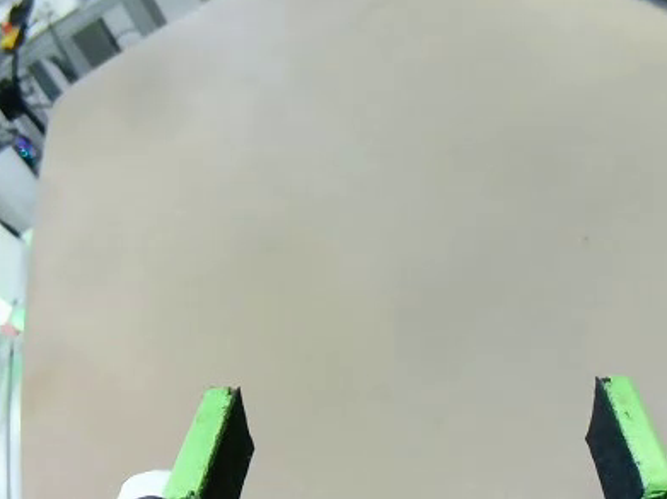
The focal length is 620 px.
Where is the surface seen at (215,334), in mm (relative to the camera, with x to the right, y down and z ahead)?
(-76, 54, 393)

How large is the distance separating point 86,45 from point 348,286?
214.3 cm

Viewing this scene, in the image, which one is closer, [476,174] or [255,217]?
[476,174]

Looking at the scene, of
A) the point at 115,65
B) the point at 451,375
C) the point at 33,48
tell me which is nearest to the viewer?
the point at 451,375

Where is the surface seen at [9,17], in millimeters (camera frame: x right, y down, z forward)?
(-1363, -943, 2213)

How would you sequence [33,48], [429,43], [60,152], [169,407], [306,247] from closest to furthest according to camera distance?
[169,407] → [306,247] → [429,43] → [60,152] → [33,48]

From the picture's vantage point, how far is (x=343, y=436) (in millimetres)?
307

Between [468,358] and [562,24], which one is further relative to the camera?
[562,24]

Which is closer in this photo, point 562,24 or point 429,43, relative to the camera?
point 562,24

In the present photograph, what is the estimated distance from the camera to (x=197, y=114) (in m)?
0.616

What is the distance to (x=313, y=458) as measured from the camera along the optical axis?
1.003 feet

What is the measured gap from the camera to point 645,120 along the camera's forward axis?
14.49 inches

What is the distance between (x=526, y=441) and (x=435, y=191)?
0.187m

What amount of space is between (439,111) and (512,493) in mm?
297

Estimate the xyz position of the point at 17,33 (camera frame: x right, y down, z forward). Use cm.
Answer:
(-113.4, -75.4, 192.0)

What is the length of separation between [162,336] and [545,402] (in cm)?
25.7

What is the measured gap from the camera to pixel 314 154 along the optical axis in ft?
1.586

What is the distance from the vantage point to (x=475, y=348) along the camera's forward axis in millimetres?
311

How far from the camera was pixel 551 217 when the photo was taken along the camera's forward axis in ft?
1.139

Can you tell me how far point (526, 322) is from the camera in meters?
0.309

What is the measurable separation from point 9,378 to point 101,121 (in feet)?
1.112

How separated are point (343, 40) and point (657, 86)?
0.323m

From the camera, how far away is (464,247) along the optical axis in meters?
0.358
